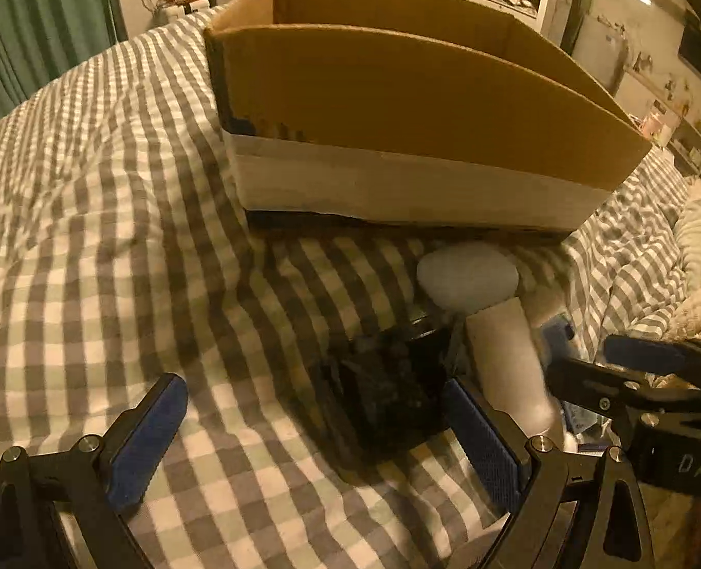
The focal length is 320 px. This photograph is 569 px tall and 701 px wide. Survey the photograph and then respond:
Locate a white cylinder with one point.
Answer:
(505, 362)

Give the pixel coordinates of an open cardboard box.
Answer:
[419,106]

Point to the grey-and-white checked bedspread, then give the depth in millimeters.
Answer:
(95, 244), 115 millimeters

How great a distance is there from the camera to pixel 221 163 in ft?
0.610

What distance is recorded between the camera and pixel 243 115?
3.66 inches

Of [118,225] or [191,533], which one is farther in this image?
[118,225]

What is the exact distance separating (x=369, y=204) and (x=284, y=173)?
40 mm

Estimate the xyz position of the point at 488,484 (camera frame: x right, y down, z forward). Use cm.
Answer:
(4.3, 5.8, 7.3)

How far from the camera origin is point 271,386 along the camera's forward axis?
117 mm

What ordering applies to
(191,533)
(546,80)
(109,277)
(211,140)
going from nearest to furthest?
(191,533) < (546,80) < (109,277) < (211,140)

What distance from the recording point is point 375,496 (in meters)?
0.099

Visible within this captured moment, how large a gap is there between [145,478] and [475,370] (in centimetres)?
13.4

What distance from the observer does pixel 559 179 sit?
129 mm

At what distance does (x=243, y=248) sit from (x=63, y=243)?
9.9cm

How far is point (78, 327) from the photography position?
9.4 cm

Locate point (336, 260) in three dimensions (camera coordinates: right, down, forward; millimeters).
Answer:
(-7, -12, 162)

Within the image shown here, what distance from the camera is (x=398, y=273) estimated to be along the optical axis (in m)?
0.163

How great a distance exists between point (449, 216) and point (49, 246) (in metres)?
0.205

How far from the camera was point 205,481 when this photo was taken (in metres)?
0.074

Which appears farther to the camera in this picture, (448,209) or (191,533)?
(448,209)
